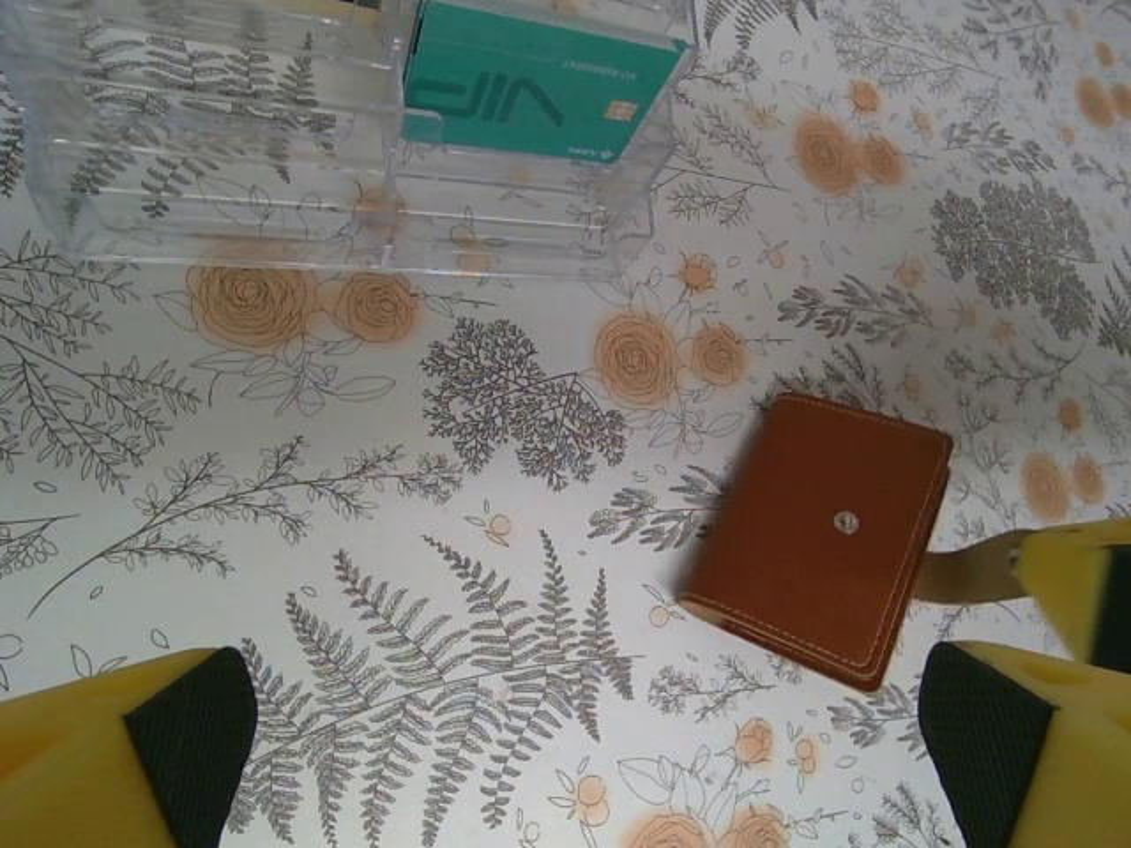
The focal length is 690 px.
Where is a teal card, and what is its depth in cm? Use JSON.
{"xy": [520, 80], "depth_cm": 22.4}
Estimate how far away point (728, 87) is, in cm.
34.2
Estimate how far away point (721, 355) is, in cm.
30.6
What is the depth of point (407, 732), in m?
0.224
